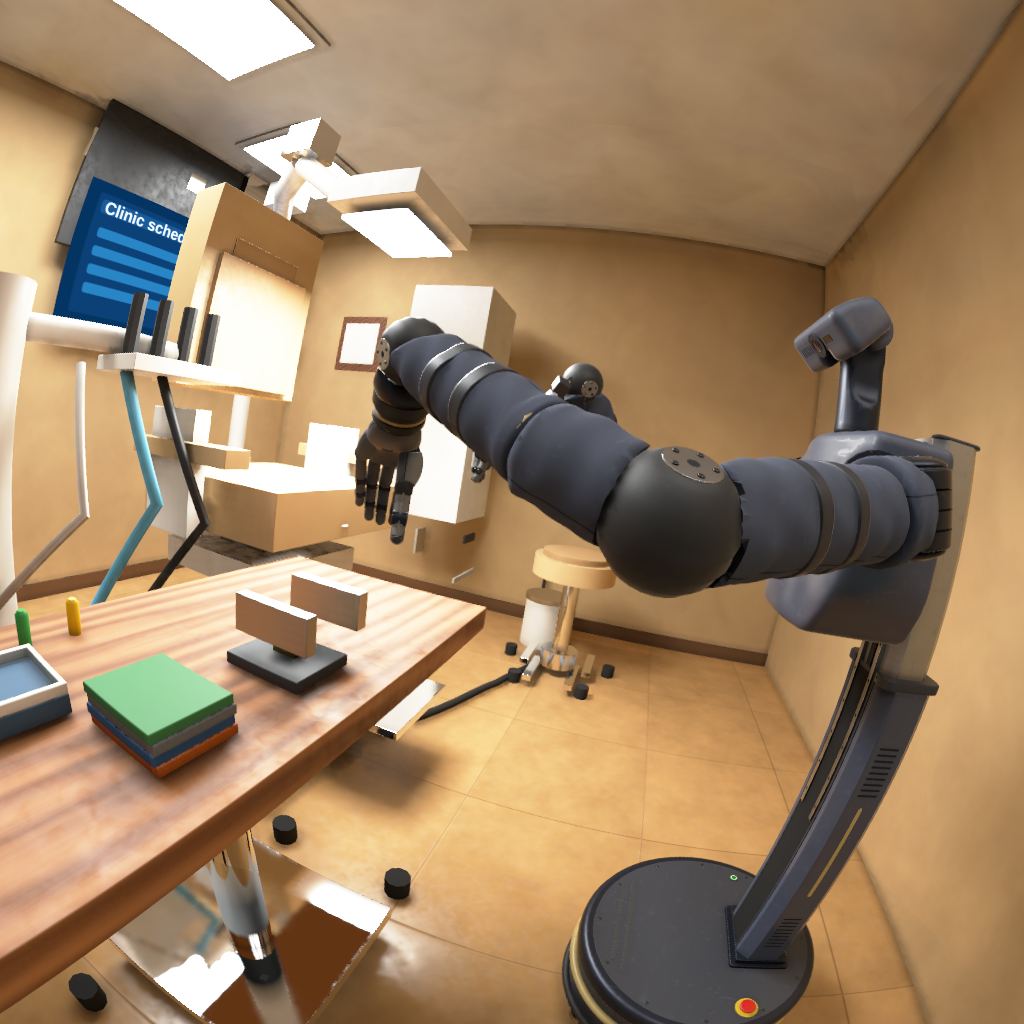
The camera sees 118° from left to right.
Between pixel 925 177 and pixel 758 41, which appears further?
pixel 925 177

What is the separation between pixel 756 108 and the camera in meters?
1.479

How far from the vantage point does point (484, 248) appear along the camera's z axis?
3.365 metres

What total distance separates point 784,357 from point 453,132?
2.482 meters

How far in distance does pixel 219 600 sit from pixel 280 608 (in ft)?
1.081

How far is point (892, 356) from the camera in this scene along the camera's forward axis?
176.0cm

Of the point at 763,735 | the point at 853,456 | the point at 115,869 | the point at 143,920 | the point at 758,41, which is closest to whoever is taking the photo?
the point at 115,869

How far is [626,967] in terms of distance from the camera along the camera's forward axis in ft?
2.094

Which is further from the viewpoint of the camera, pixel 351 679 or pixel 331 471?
pixel 331 471

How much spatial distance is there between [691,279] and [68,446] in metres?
4.071

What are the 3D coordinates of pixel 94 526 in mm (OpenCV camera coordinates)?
(-2558, 89, 2305)

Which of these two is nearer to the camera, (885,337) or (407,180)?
(885,337)

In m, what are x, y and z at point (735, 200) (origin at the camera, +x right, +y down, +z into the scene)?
(1.303, -1.816, 2.310)

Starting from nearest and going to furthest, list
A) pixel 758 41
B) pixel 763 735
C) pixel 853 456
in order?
1. pixel 853 456
2. pixel 758 41
3. pixel 763 735

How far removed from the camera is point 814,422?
286.3cm

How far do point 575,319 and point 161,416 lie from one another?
8.937ft

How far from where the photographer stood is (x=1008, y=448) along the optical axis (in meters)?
0.927

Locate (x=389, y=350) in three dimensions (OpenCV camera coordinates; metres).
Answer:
(-0.116, -0.152, 0.445)

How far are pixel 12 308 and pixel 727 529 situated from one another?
4.335ft

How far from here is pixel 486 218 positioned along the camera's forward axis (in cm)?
324.1

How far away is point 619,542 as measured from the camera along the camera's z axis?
0.923 ft

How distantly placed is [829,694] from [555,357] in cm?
265.3

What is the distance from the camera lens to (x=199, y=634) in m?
0.648
